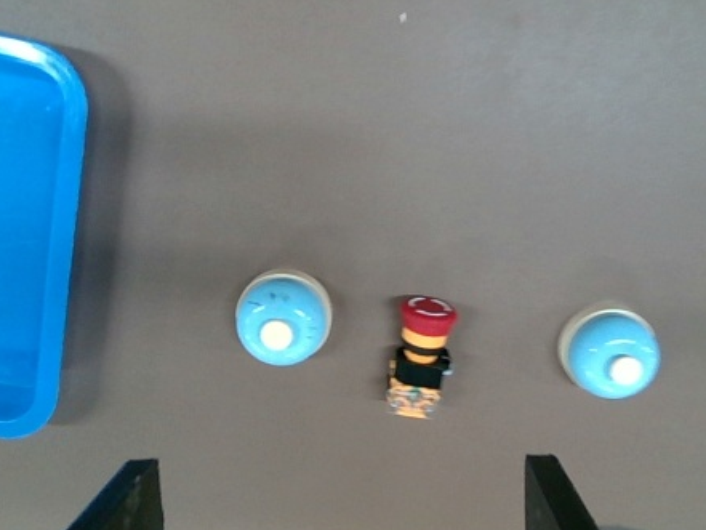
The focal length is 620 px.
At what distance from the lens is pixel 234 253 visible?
1.398 feet

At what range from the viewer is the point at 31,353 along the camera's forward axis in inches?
17.66

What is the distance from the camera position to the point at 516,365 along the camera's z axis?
17.30 inches

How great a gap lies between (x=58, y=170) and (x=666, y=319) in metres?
0.415

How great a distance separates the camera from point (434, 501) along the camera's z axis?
471mm

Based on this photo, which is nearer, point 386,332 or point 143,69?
point 143,69

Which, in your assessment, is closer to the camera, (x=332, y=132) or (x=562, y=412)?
(x=332, y=132)

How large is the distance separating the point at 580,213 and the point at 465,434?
180 millimetres

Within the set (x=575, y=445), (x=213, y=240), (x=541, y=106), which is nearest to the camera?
(x=541, y=106)

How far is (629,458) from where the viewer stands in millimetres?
455

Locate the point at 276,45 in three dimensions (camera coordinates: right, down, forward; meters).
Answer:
(-0.048, -0.139, 0.389)

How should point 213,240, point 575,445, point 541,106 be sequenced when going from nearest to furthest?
1. point 541,106
2. point 213,240
3. point 575,445

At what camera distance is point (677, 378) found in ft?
1.434

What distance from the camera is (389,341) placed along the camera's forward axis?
0.438m

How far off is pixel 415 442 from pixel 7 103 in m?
0.361

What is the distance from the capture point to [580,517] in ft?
0.387

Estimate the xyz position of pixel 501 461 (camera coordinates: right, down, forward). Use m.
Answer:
(0.111, 0.146, 0.460)

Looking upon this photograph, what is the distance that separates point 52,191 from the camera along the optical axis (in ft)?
1.366

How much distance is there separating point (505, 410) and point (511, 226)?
5.38 inches

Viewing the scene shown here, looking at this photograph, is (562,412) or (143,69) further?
(562,412)

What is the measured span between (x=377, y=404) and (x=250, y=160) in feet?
0.636

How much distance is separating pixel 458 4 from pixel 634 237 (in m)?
0.195

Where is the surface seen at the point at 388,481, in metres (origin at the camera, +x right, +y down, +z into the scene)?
(0.027, 0.161, 0.468)
